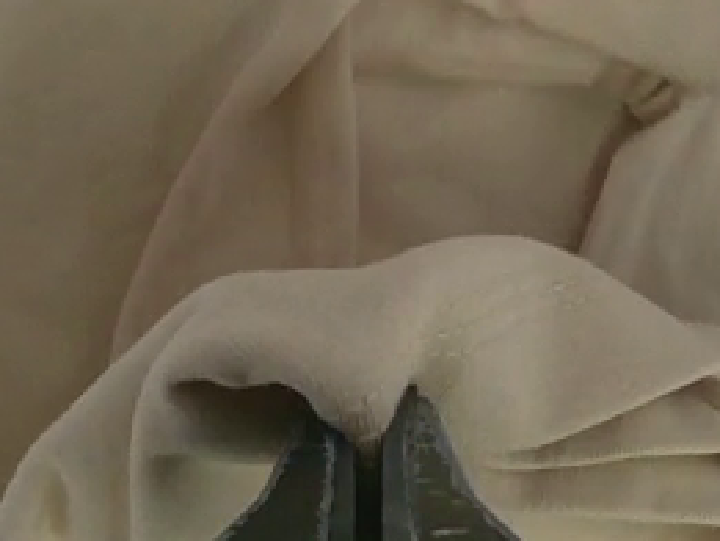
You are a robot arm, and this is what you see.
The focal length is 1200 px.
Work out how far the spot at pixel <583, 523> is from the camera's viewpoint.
17.9 centimeters.

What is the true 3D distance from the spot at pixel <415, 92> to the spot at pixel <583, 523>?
Straight line: 10.4 centimeters.

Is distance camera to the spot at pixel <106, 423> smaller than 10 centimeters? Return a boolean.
False

